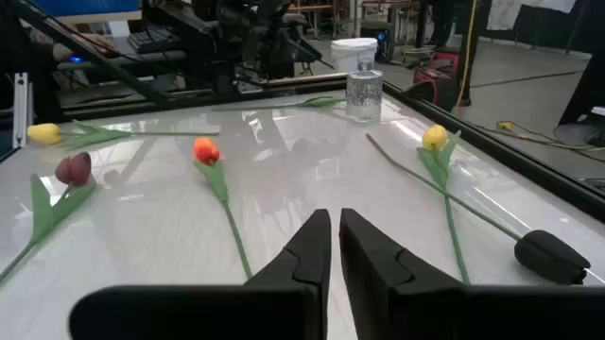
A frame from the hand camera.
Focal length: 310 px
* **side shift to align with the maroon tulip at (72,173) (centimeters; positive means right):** -32.4
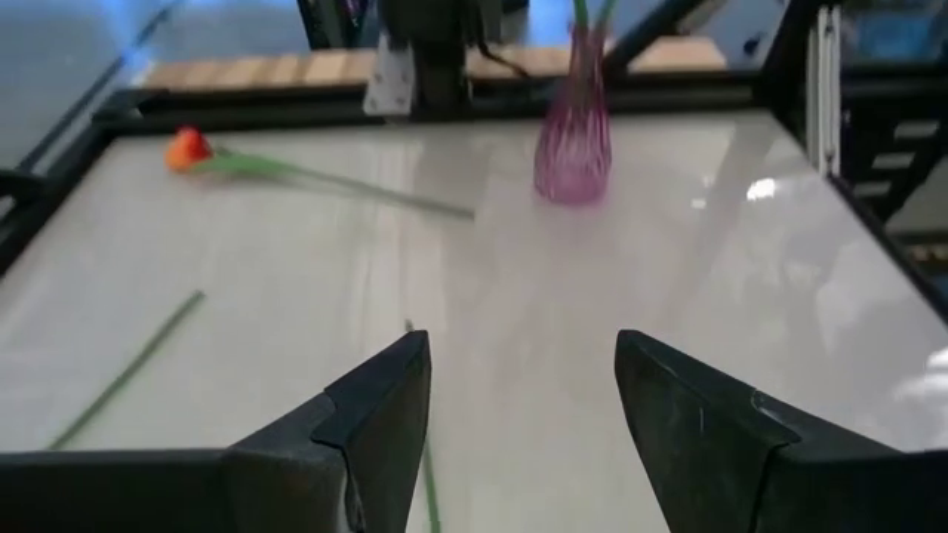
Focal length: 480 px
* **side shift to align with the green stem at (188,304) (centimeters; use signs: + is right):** -23.4
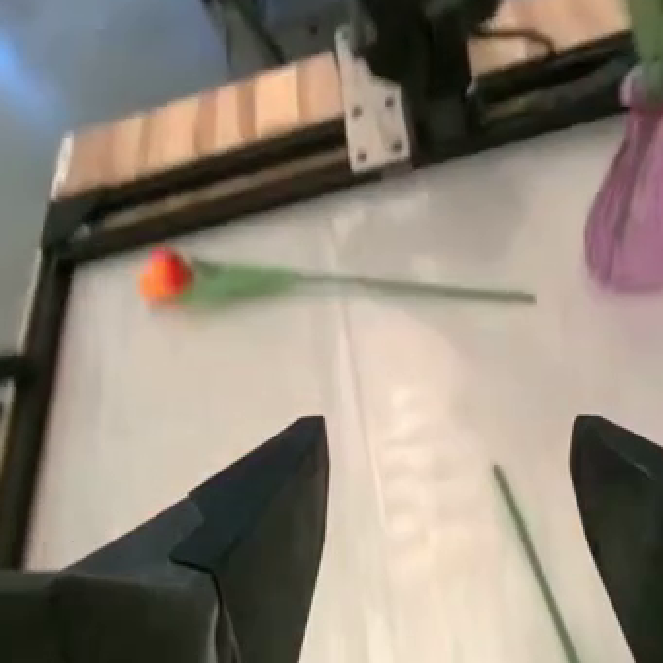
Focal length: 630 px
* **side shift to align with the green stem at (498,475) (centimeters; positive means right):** 5.5
